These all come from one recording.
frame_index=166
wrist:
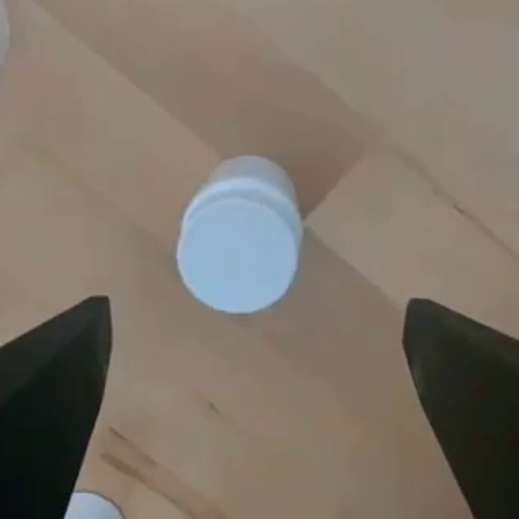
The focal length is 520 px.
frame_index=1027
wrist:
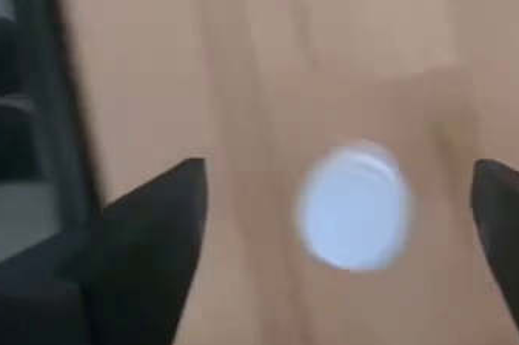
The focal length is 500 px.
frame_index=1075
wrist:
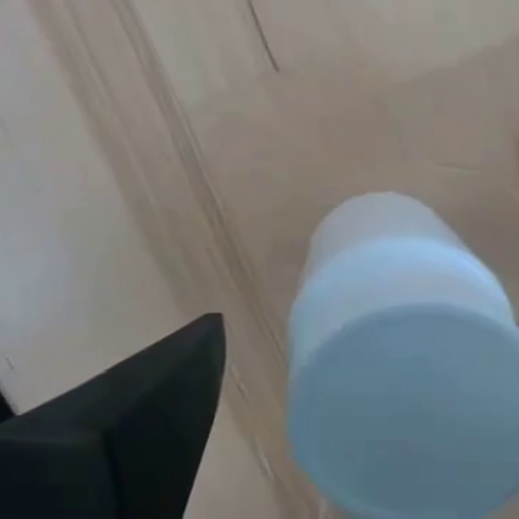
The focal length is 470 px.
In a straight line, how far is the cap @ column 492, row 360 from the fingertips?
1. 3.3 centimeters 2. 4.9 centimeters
2
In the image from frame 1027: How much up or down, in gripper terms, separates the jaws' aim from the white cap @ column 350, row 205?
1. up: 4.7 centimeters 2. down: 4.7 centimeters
2
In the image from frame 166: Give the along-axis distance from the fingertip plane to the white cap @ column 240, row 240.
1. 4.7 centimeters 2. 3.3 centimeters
1
